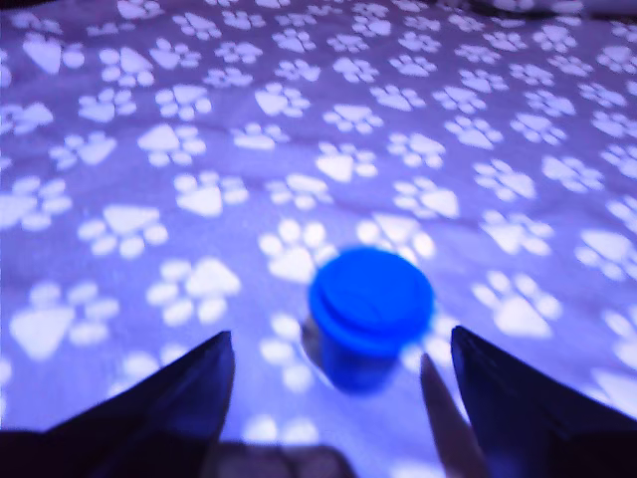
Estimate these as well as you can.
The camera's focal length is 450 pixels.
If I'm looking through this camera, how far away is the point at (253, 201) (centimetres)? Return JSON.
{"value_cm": 20.6}
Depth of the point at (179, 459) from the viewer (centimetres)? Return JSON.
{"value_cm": 9.5}
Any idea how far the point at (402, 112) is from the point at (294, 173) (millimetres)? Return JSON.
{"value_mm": 95}
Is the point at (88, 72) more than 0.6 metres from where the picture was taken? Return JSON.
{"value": false}
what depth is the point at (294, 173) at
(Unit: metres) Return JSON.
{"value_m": 0.224}
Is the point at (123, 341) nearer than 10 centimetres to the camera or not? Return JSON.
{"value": false}
